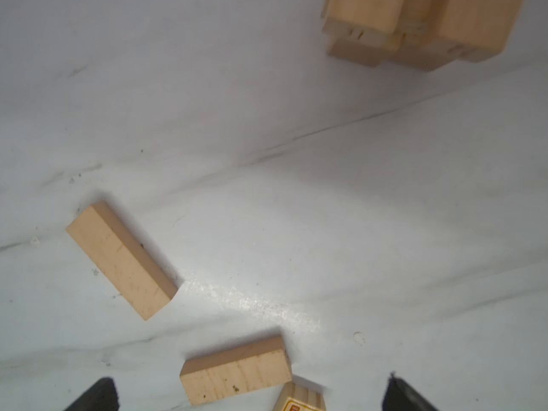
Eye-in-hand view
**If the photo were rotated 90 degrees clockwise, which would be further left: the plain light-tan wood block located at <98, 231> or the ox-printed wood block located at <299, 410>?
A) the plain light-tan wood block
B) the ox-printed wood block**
B

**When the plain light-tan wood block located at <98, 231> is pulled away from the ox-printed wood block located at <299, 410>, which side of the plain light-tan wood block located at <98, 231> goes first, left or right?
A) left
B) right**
A

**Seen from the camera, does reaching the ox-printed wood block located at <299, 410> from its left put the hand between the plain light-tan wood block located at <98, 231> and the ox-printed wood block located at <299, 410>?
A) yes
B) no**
A

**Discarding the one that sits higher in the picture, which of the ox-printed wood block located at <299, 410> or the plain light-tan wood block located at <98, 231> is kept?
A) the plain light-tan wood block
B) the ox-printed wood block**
B

